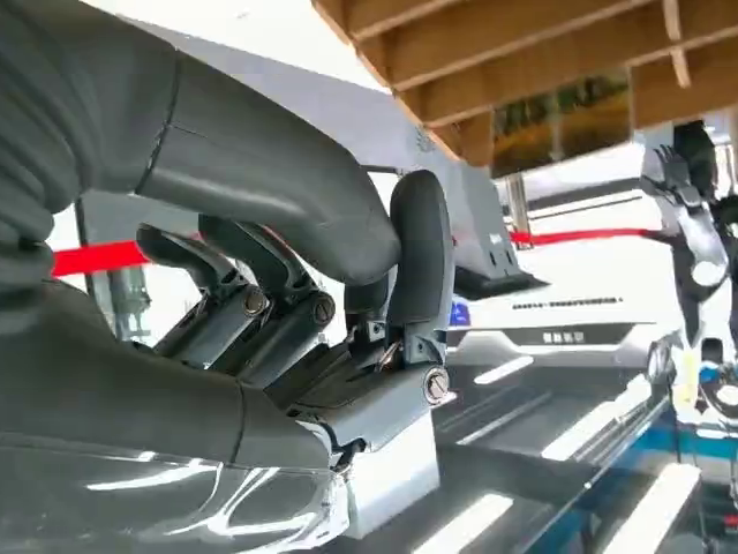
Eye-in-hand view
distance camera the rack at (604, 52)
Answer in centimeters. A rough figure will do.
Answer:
18 cm
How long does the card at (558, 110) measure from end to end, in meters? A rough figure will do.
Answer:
0.05 m
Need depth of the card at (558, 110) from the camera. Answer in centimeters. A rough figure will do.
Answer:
19 cm
